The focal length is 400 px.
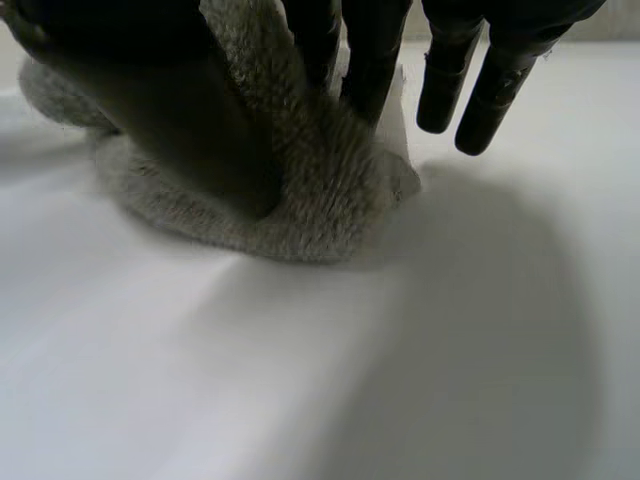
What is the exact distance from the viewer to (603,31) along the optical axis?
505 mm

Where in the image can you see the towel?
[330, 206]

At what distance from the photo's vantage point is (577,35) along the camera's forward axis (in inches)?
20.52

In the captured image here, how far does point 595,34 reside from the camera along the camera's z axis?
0.510 meters
